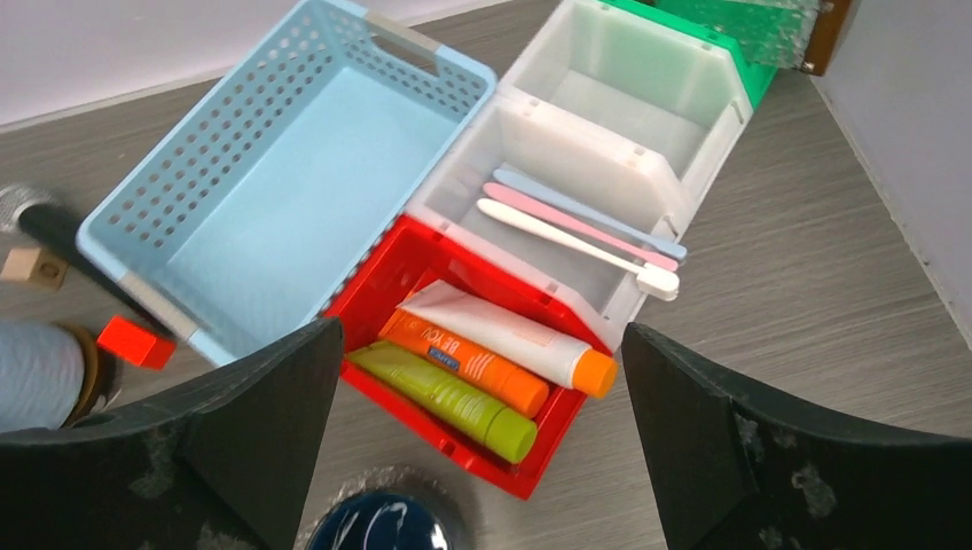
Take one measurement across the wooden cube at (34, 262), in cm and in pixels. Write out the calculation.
Physical size ≈ 3.3 cm
Endpoints: (31, 283), (38, 247)
Size in pixels = √((38 - 31)² + (283 - 247)²) = 37 px
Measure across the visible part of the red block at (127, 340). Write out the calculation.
Physical size ≈ 5.7 cm
Endpoints: (104, 329), (168, 360)
Size in pixels = √((168 - 104)² + (360 - 329)²) = 71 px
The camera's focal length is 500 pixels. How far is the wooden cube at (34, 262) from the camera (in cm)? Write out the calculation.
Distance = focal length × physical size / size in pixels = 500 × 3.3 / 37 = 44.6 cm
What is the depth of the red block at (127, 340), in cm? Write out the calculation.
Distance = focal length × physical size / size in pixels = 500 × 5.7 / 71 = 40.1 cm
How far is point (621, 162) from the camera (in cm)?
35.7
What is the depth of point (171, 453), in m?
0.071
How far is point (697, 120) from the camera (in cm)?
44.0
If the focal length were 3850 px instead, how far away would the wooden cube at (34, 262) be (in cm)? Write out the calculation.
Distance = focal length × physical size / size in pixels = 3850 × 3.3 / 37 = 343.4 cm
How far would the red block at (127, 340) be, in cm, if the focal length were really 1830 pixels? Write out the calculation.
Distance = focal length × physical size / size in pixels = 1830 × 5.7 / 71 = 146.9 cm
